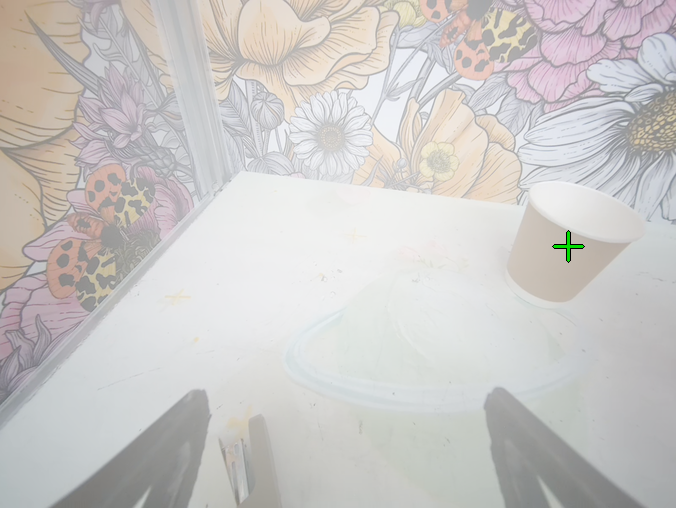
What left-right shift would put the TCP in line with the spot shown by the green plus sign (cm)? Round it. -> Right by 18 centimetres
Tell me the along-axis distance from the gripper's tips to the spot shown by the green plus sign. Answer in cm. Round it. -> 14 centimetres
